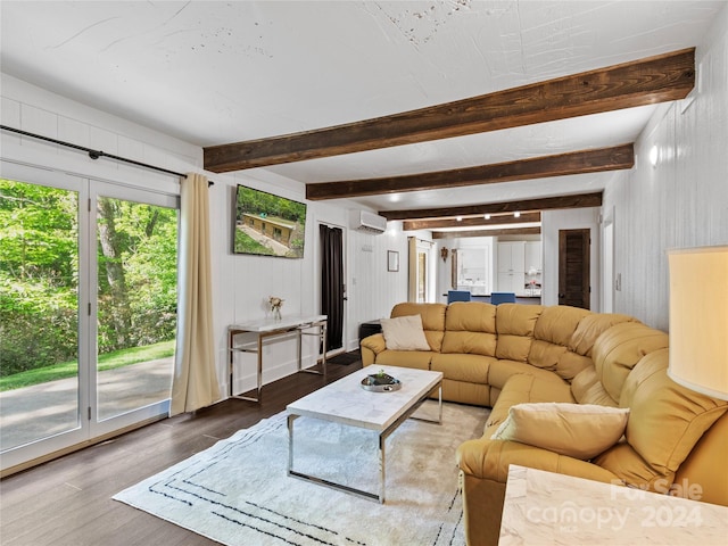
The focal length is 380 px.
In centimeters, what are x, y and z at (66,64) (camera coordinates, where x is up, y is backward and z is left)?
(117, -214, 167)

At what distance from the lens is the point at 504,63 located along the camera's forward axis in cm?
208

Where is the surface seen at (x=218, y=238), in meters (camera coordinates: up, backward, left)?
(0.35, -3.85, 1.47)

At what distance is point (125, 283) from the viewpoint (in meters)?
3.09

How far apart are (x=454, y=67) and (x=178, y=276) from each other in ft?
9.20

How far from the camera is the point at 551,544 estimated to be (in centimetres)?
89

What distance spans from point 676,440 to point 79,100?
3.71 metres

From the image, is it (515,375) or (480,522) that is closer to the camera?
(480,522)

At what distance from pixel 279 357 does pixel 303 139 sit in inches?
106

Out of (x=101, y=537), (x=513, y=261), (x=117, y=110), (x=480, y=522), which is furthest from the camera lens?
(x=513, y=261)

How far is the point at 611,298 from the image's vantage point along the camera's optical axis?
4.71 m

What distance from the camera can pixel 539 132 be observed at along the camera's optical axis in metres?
3.16

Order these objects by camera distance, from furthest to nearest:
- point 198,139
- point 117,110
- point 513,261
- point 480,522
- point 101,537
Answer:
1. point 513,261
2. point 198,139
3. point 117,110
4. point 101,537
5. point 480,522

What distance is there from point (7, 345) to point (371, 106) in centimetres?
281

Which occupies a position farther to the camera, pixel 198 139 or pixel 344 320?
pixel 344 320

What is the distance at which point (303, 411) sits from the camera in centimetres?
231

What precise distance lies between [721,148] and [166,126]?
3515 mm

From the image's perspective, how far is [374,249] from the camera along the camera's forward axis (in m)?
6.96

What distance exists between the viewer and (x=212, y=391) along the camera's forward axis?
360 centimetres

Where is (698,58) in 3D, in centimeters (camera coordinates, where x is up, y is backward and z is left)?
(109, -194, -170)

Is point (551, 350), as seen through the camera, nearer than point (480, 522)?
No

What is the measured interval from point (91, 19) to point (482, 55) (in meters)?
1.90

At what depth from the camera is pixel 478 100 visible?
8.19ft
